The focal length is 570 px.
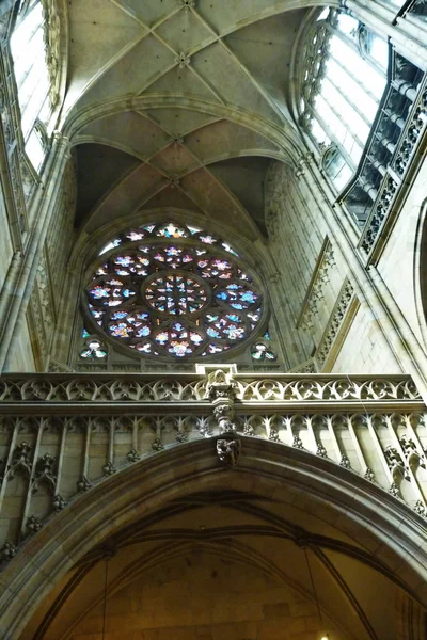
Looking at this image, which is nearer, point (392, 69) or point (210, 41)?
point (392, 69)

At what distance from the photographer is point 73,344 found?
1133 centimetres

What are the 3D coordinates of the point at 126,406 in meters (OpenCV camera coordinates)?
(-0.98, 0.98, 6.49)

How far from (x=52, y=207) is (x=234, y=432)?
5.40 metres

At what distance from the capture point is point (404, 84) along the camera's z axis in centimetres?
792

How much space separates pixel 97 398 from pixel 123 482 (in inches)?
52.0

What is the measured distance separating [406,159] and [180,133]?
25.1 feet

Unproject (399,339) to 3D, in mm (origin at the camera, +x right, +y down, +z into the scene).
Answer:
(2443, 259, 7527)

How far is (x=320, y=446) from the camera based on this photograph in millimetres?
6418

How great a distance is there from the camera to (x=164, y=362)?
36.8 feet

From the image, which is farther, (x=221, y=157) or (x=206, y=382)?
(x=221, y=157)

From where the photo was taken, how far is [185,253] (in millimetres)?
14562

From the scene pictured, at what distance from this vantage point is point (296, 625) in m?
7.96

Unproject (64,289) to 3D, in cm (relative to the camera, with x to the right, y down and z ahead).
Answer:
(-316, -65, 1219)

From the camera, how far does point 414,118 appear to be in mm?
7535

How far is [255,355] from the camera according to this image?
12.0m

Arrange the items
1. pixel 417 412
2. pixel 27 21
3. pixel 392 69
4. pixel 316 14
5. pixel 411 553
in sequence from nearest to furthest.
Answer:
pixel 411 553 < pixel 417 412 < pixel 392 69 < pixel 27 21 < pixel 316 14

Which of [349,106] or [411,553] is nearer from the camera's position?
[411,553]

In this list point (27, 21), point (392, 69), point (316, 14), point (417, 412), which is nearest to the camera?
point (417, 412)

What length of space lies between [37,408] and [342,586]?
477 centimetres

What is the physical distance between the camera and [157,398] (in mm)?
6820

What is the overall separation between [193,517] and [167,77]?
394 inches

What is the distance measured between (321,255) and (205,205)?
216 inches
